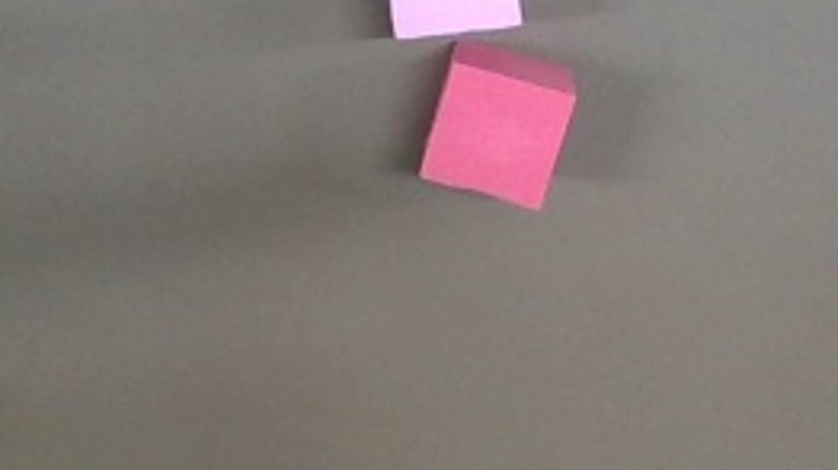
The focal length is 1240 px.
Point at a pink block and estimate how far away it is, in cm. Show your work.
Position in the image: (506, 103)
Edge pixels: (483, 192), (519, 56)
Size in pixels = √((519 - 483)² + (192 - 56)²) = 141 px
Physical size ≈ 6.7 cm
Distance from the camera = focal length · physical size / size in pixels = 1240 · 6.7 / 141 = 58.9 cm
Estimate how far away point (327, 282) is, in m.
0.661
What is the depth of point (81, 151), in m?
0.646
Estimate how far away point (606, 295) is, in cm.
66.2
